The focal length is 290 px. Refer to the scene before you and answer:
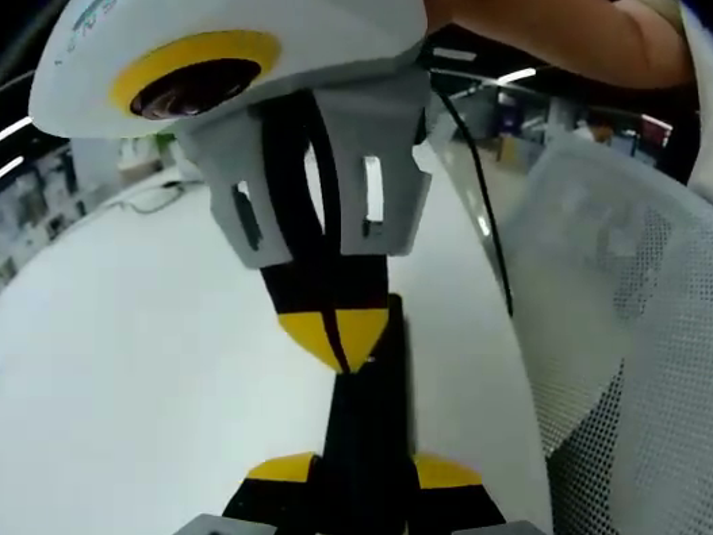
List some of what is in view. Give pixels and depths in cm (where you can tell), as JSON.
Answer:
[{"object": "white mesh office chair", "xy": [650, 370]}, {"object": "black cable", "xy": [485, 196]}, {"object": "white table", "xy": [108, 370]}, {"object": "slim black remote control", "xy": [372, 431], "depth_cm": 11.7}]

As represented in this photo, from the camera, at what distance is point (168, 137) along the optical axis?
0.52m

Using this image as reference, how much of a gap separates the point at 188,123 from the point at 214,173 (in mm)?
22

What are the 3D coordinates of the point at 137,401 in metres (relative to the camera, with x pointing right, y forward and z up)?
(-0.151, 0.136, -0.083)

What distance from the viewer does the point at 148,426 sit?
4.82 inches

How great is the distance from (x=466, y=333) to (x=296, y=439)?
0.13 metres

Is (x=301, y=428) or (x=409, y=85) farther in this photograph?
(x=301, y=428)

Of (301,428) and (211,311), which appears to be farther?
(211,311)

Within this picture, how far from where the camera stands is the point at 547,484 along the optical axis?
0.290 ft

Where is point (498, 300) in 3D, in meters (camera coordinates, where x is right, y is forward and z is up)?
(0.116, 0.212, -0.024)

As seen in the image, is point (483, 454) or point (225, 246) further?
point (225, 246)

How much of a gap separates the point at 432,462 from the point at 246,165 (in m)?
0.12

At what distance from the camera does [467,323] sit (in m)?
0.19

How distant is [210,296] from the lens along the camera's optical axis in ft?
0.76

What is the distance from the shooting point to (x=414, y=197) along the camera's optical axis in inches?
3.61

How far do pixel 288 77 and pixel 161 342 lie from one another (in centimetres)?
20.8

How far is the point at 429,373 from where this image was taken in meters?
0.16

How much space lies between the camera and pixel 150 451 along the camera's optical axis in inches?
4.26
